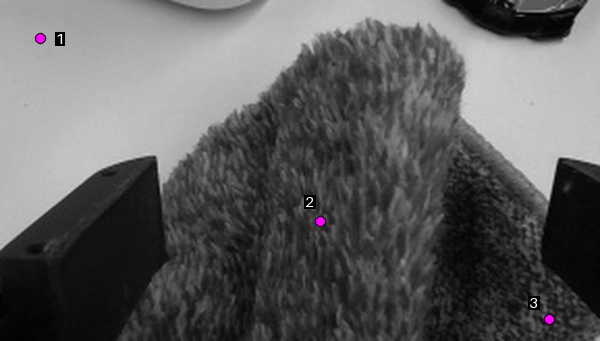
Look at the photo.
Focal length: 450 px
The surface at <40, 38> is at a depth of 0.19 meters.
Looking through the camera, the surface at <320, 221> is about 0.09 meters away.
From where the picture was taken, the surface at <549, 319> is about 0.11 meters away.
